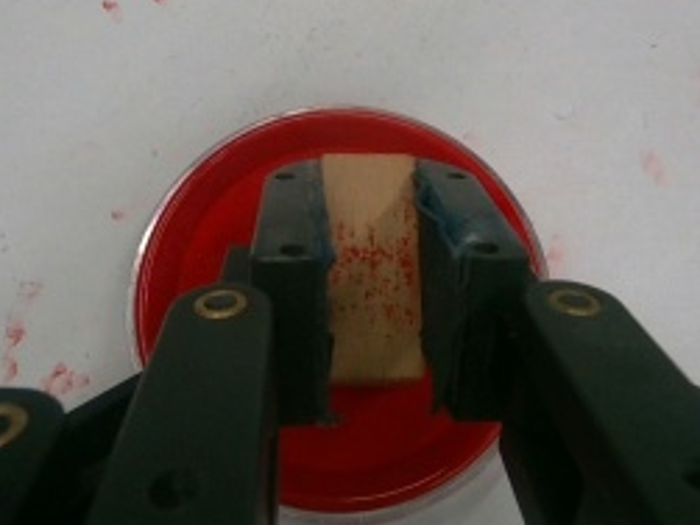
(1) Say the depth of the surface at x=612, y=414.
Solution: roughly 0.061 m
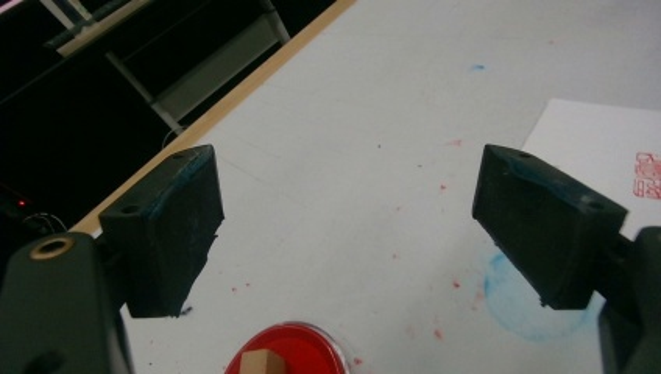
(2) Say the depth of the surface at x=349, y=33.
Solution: roughly 0.458 m
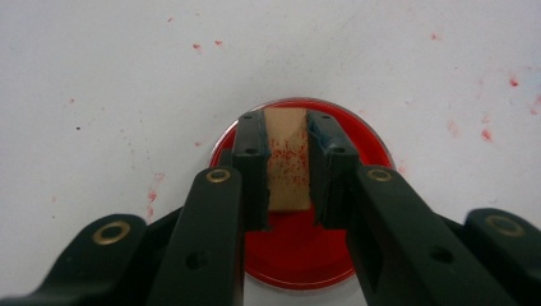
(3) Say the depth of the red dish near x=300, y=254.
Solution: roughly 0.106 m
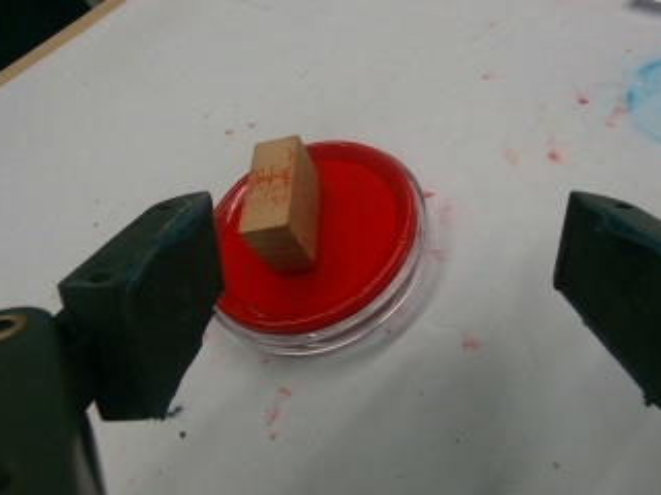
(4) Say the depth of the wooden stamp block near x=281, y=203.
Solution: roughly 0.127 m
